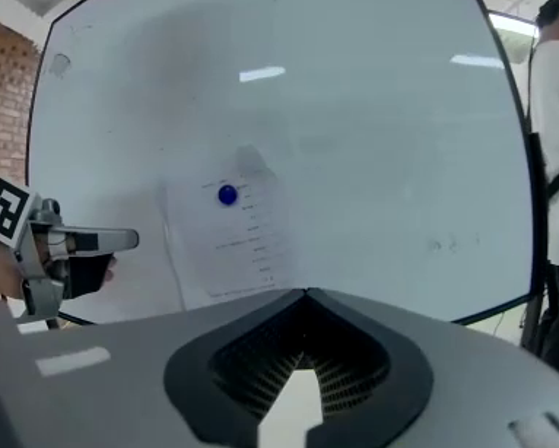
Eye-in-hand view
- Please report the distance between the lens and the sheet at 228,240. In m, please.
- 0.351 m
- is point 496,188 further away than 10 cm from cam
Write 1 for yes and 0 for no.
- 1
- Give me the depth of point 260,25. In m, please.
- 0.287 m
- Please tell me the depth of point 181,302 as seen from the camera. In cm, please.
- 38.0 cm
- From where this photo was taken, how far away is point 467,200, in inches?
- 11.2 in
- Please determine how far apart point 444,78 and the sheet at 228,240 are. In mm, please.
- 454 mm
